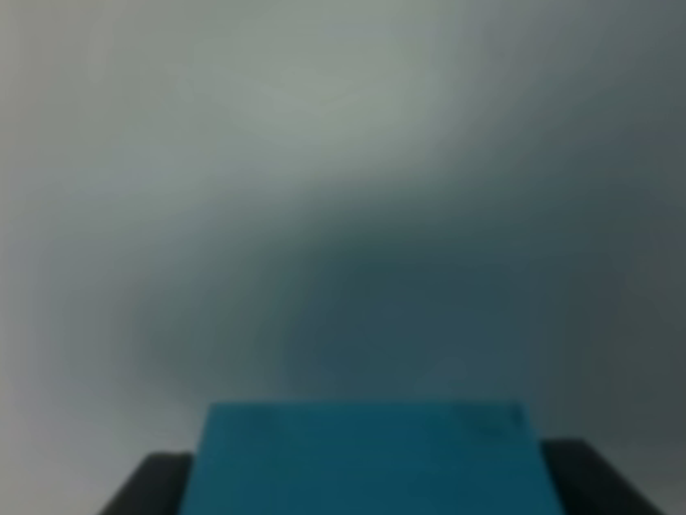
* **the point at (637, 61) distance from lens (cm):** 14.2
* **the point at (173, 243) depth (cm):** 16.3
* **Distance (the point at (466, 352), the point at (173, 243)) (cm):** 5.1
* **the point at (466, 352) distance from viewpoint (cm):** 15.6
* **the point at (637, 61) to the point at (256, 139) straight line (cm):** 5.8
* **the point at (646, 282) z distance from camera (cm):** 14.8
